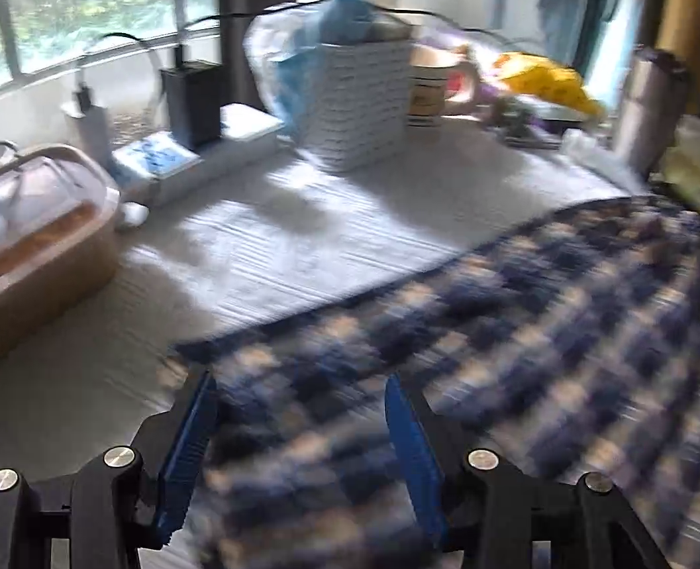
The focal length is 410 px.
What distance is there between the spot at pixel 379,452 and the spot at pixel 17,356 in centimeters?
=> 21.6
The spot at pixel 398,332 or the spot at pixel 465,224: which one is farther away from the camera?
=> spot at pixel 465,224
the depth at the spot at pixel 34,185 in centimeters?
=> 19.5
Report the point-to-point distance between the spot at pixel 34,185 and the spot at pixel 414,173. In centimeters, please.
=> 30.5
